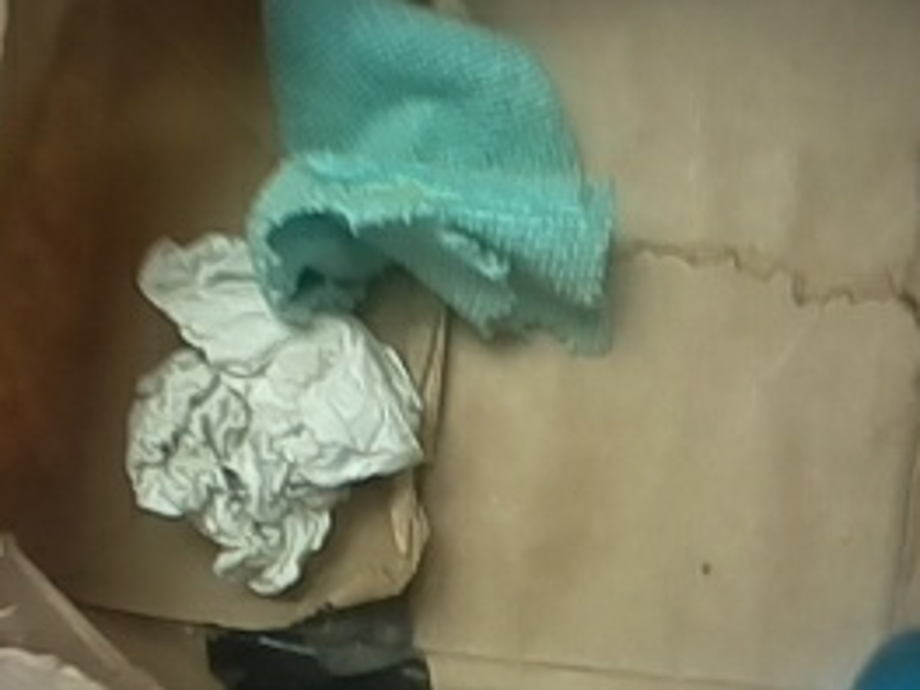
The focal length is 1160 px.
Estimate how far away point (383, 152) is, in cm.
23.8
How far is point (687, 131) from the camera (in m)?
0.26
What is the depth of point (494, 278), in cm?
22.4
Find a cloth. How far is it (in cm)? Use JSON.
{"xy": [264, 418], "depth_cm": 22.6}
